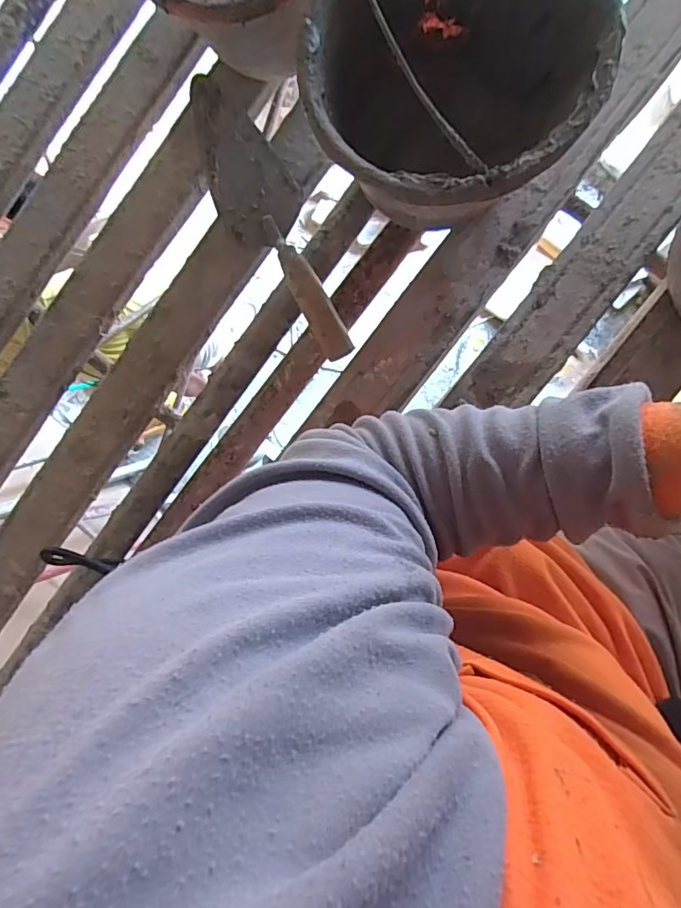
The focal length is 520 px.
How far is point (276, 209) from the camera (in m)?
0.529
